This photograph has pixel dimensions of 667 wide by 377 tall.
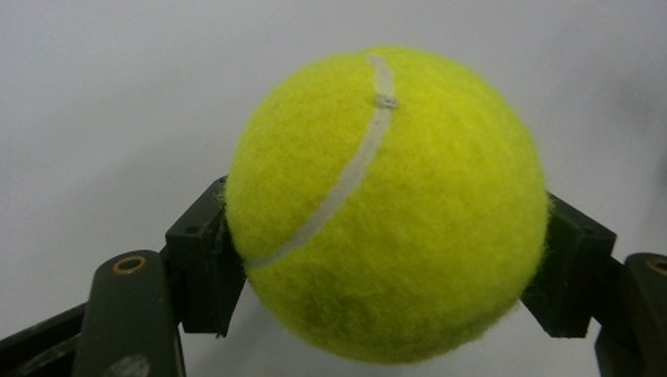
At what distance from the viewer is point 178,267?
0.072 metres

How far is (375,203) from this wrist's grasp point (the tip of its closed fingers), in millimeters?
56

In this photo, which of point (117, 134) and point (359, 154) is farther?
point (117, 134)

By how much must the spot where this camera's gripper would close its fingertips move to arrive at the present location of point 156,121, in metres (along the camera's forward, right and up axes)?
(0.044, -0.091, 0.033)

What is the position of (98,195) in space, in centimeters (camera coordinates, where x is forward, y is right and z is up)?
(13.8, -9.6, -0.3)

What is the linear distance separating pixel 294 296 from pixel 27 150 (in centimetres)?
14.6

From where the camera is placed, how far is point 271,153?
6.3 centimetres

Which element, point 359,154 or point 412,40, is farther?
point 412,40

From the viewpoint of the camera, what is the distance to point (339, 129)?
58 millimetres

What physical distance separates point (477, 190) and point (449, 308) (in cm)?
2.0

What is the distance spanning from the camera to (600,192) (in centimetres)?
19.6

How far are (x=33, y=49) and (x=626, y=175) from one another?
327 mm

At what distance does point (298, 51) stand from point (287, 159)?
0.492 ft

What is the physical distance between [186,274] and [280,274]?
0.91 inches

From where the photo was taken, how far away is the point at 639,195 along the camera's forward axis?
0.661ft

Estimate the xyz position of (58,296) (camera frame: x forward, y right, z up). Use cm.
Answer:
(12.1, -9.8, -3.8)

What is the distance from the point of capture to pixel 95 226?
13.2cm

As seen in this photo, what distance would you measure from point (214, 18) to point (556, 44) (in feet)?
0.770

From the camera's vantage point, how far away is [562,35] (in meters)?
0.252

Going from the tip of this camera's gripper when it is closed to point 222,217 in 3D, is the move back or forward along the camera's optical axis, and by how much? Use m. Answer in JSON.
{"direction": "back", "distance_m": 0.030}

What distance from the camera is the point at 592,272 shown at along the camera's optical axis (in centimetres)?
7.3

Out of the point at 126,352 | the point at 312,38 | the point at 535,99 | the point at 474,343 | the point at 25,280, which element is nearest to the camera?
the point at 126,352

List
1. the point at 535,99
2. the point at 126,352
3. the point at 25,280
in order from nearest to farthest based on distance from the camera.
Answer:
the point at 126,352 → the point at 25,280 → the point at 535,99

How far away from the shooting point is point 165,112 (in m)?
0.159

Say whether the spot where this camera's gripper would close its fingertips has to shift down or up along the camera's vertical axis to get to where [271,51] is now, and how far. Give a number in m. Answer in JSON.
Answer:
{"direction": "up", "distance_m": 0.078}

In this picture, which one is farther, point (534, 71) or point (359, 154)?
point (534, 71)

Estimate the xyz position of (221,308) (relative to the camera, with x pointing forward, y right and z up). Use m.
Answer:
(0.076, -0.025, -0.027)
